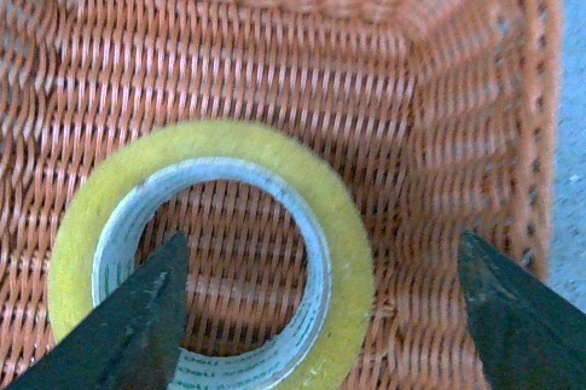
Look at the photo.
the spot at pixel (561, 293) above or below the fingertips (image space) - below
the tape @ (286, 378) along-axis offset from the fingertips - 20 mm
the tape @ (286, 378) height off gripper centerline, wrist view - 78 mm down
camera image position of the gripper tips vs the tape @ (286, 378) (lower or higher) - higher
